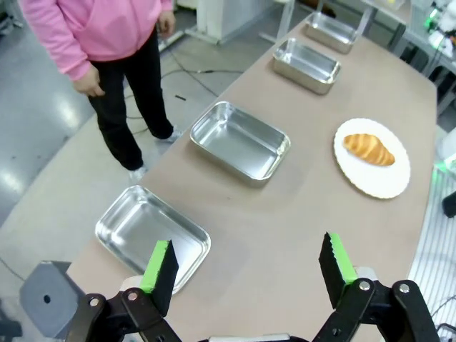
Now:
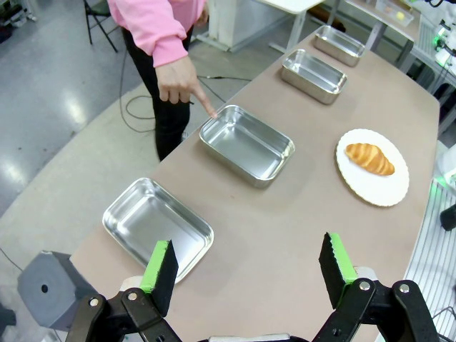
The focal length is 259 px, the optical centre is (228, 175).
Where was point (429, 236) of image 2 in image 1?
[432, 225]
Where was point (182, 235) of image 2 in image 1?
[179, 241]
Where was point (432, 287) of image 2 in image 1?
[436, 276]
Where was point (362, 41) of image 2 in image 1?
[353, 26]
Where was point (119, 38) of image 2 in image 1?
hidden
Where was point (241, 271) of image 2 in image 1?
[242, 275]
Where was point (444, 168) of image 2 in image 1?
[444, 153]
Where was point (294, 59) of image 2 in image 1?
[285, 49]
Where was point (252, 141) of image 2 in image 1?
[246, 137]
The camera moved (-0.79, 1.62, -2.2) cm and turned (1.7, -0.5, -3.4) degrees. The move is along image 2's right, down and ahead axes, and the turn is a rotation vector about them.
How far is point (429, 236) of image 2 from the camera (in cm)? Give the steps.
In image 1: (432, 225)
Lens distortion: too large to triangulate
Depth by eye ≈ 66.2 cm
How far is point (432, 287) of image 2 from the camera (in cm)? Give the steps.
In image 1: (436, 276)
Lens distortion: too large to triangulate
Depth by eye ≈ 58.1 cm
